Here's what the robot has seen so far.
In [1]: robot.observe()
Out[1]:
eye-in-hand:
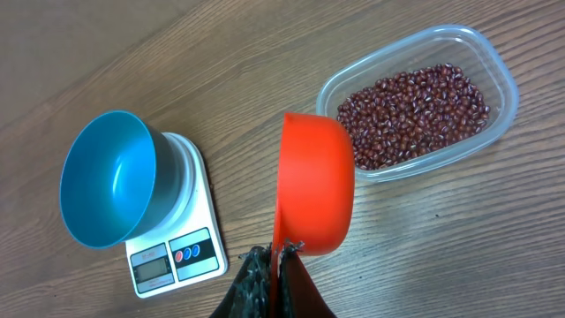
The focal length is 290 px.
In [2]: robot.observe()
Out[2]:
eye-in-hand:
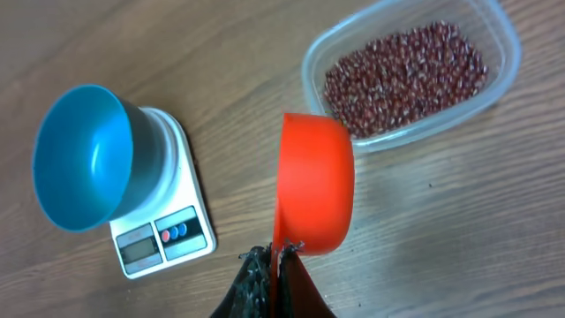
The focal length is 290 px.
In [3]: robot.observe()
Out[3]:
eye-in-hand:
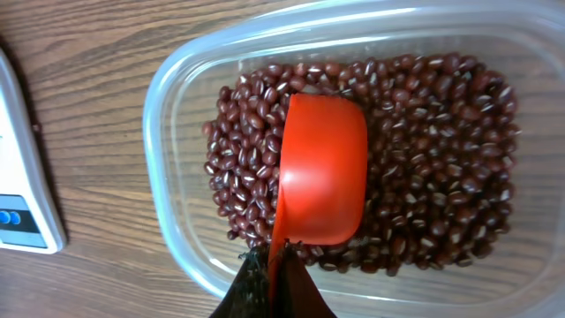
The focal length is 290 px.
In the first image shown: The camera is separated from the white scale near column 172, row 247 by 38 centimetres.
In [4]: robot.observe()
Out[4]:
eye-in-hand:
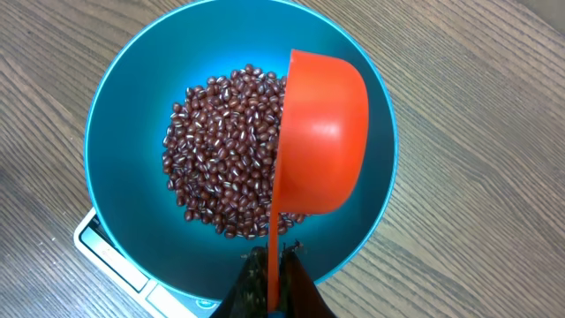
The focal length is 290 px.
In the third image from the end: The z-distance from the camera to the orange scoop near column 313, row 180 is 10 centimetres.
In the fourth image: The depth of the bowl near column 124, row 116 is 17 centimetres.
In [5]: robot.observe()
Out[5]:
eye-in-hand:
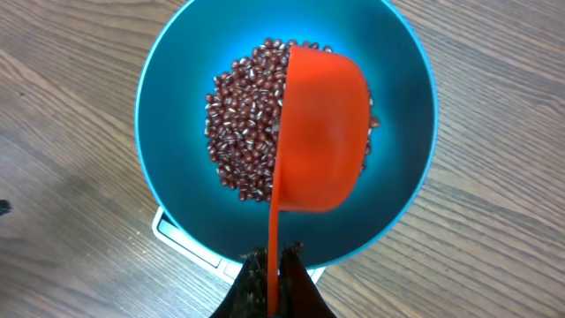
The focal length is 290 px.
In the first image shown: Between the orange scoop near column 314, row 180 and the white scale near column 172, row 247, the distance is 35 centimetres.
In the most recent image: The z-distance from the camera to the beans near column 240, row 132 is 21 centimetres.
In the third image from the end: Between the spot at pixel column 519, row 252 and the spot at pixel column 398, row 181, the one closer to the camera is the spot at pixel column 398, row 181.
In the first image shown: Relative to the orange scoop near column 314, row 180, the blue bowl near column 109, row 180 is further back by 31 centimetres.
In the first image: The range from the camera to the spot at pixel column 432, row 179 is 30 centimetres.
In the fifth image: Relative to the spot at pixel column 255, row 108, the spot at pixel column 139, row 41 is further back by 8 centimetres.
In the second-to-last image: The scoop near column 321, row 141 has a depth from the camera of 10 centimetres.
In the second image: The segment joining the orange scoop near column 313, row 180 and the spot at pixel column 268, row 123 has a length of 26 centimetres.
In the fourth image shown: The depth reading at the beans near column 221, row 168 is 20 centimetres.
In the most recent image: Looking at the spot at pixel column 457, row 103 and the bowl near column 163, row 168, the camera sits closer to the bowl near column 163, row 168.
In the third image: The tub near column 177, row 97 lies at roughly 19 centimetres from the camera.
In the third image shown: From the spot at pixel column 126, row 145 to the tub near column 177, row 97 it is 6 centimetres.
